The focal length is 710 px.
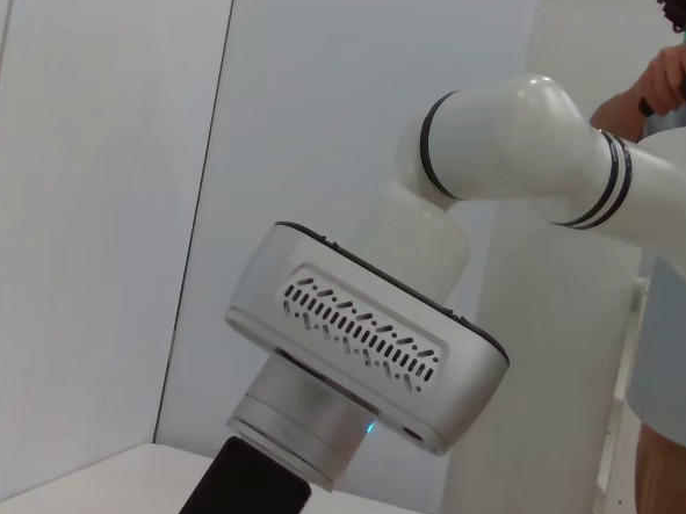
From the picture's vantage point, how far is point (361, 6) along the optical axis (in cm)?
89.6

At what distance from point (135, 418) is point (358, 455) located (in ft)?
0.92

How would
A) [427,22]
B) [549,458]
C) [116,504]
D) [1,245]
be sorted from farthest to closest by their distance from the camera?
[549,458], [427,22], [116,504], [1,245]

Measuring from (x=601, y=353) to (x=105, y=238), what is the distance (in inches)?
55.36

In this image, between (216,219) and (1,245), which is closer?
(1,245)

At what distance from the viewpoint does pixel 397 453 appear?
2.921 ft

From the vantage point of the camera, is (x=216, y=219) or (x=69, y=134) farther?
(x=216, y=219)

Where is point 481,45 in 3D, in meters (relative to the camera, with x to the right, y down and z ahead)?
(0.171, -0.262, 0.888)

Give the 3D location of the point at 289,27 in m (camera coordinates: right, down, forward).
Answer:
(-0.068, -0.291, 0.903)

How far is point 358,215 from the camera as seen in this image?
90.0 centimetres

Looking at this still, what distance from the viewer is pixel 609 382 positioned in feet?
5.88

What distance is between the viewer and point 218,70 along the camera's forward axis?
2.969 ft

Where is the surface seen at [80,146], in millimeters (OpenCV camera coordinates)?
(-245, -103, 663)

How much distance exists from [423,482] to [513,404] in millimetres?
953

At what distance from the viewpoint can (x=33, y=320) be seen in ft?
2.10

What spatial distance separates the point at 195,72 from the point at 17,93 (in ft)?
1.00

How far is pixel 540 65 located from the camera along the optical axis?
1.81 m

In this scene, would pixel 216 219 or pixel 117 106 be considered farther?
pixel 216 219

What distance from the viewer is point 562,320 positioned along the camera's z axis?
5.880ft

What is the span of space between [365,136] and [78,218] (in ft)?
1.23

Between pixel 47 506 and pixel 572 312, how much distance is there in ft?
4.65

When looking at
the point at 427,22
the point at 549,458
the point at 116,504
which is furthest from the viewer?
the point at 549,458

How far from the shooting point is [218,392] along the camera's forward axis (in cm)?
91.3
